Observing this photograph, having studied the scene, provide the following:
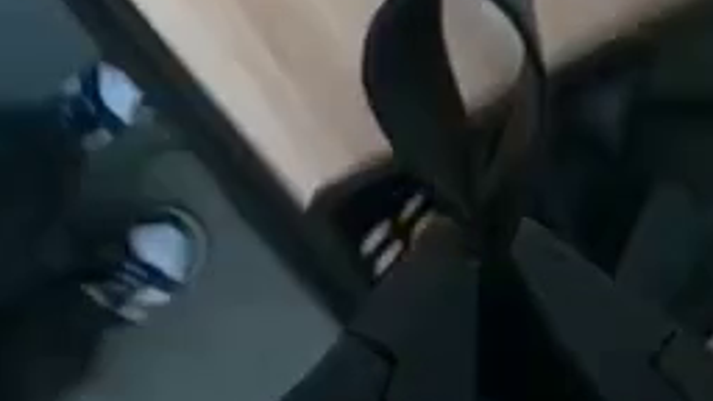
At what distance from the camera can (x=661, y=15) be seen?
25.8 centimetres

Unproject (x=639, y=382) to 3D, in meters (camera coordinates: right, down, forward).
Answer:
(0.021, 0.013, 0.066)

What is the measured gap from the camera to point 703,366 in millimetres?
69

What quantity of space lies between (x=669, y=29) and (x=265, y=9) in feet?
0.434

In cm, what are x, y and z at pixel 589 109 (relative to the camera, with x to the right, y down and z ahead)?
(7.1, -2.7, 26.9)

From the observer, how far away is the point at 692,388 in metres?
0.065

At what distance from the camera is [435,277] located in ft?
0.285

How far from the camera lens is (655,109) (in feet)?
0.861

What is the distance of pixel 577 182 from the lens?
270 millimetres

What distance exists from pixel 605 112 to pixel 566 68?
0.018 meters

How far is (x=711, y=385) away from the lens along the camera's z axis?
66 mm

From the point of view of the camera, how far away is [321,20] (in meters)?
0.298

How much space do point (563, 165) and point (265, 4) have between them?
0.114 m

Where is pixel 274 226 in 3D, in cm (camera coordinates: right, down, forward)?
(-2.9, 0.9, 32.8)

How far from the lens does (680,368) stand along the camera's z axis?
0.068m
